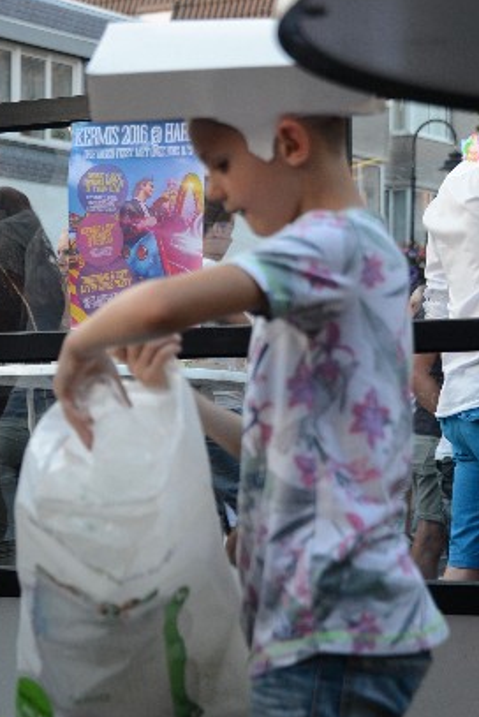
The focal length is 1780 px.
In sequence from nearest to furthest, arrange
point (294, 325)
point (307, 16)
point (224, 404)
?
point (307, 16), point (294, 325), point (224, 404)

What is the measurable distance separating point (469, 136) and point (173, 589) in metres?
2.60

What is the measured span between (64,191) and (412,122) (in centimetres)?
135

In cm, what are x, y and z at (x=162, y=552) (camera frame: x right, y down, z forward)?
(-11, 28, 261)

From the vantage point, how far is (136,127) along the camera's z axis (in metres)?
4.90

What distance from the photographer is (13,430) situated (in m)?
5.16

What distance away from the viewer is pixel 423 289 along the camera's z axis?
4.77 metres

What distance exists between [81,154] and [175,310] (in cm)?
275

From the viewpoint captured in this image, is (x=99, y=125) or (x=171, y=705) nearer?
(x=171, y=705)

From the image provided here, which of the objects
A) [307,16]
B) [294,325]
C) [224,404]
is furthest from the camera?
[224,404]

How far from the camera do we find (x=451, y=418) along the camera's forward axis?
480cm

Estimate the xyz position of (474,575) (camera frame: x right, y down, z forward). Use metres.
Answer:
(0.61, 0.56, 4.66)

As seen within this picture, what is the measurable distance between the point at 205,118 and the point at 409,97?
783mm

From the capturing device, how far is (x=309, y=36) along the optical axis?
1731 mm

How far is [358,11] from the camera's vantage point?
1.64 meters

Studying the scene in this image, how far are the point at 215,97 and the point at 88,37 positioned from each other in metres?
38.7

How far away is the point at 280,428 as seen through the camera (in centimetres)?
256

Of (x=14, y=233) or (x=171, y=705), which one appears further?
(x=14, y=233)

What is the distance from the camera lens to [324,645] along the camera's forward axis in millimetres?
2503

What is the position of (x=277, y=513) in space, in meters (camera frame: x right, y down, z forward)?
(0.05, 0.22, 2.56)

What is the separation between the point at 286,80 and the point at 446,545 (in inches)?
91.0

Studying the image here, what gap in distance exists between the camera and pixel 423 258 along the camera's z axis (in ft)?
15.6

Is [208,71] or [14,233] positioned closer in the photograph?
[208,71]
